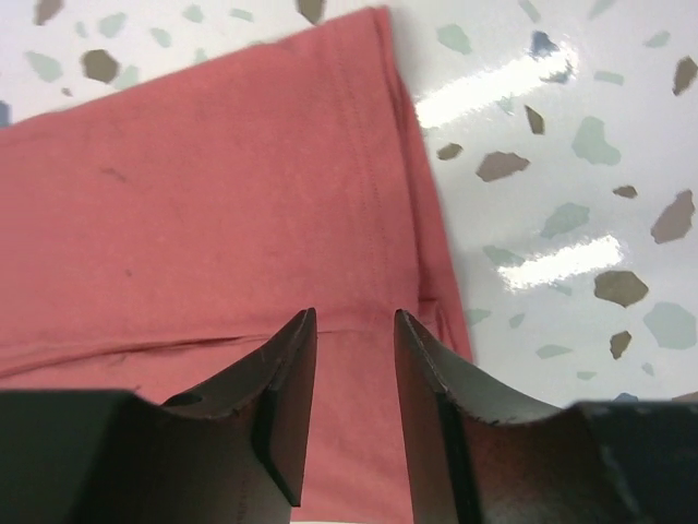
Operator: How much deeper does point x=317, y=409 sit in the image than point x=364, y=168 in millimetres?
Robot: ~38 millimetres
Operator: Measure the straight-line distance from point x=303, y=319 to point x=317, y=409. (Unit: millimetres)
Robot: ~117 millimetres
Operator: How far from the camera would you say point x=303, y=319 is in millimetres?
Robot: ~132 millimetres
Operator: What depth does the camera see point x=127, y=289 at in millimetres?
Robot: ~241 millimetres
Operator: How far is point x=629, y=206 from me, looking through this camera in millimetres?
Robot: ~175 millimetres
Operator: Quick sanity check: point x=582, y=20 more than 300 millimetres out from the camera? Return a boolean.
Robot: false
